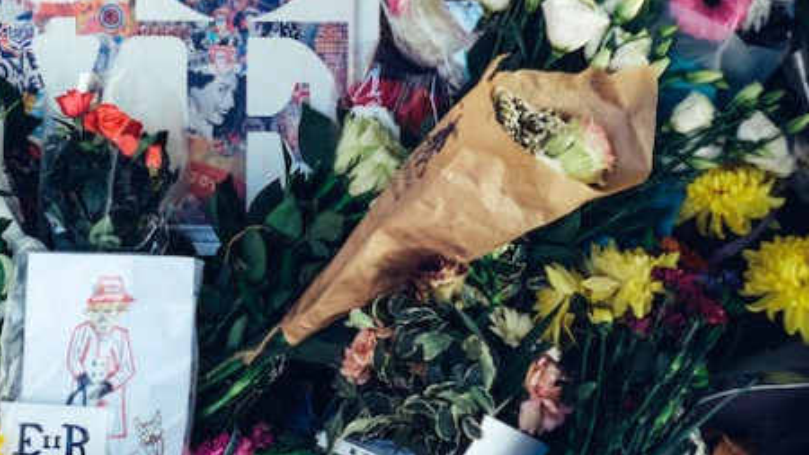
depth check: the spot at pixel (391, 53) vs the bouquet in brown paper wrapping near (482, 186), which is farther the spot at pixel (391, 53)
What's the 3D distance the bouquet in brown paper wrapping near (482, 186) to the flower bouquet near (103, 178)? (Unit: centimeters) 31.2 centimeters
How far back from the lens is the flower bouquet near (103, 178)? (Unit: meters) 1.585 meters
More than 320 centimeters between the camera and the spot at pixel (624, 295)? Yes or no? no
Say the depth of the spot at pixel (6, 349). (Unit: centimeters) 157.4 centimeters
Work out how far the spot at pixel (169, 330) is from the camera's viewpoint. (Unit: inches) 61.6 inches
